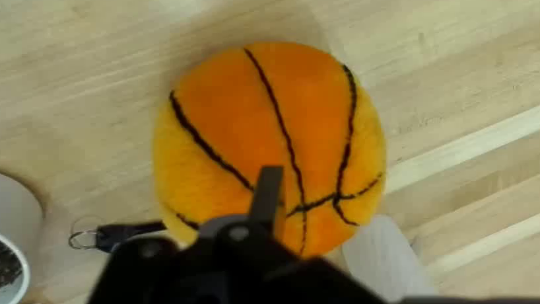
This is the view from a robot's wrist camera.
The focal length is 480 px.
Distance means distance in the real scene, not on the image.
As the crow flies, pixel (1, 208) to pixel (99, 209) is 0.065 m.
The estimated depth of pixel (401, 211) from the camera is 0.414 m.
Looking at pixel (451, 33) and pixel (311, 80), the camera sits closer to pixel (311, 80).
Measured in 3D, the distance from pixel (47, 149) to pixel (451, 33) is 0.279 m.
